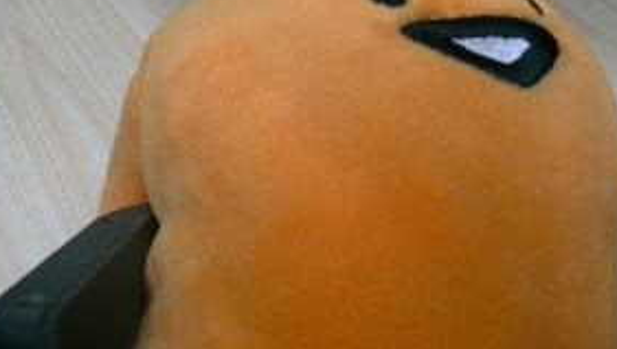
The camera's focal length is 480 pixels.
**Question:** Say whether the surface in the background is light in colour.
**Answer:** Yes, the background surface is light in colour.

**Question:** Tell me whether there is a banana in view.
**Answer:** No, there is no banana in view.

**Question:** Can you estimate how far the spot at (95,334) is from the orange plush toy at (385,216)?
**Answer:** 4.2 cm.

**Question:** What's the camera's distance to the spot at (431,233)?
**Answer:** 6.4 cm.

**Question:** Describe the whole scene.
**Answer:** A large orange plush toy with a dark, embroidered eye-like marking fills most of the view. It rests on a pale surface with a wood-grain look. A black object, likely part of the gripper, reaches in from the lower left and meets the toy's side.

